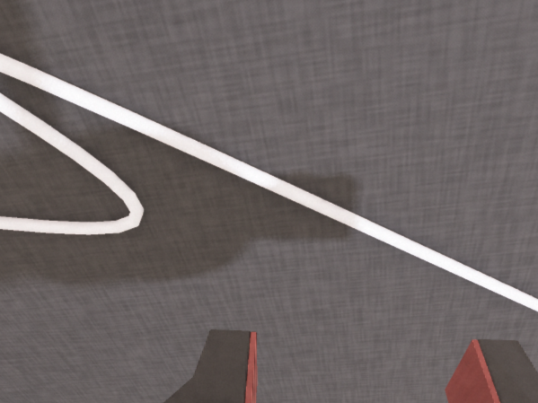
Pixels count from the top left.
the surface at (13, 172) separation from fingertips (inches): 5.7
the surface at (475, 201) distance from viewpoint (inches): 6.8
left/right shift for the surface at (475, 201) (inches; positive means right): 2.2
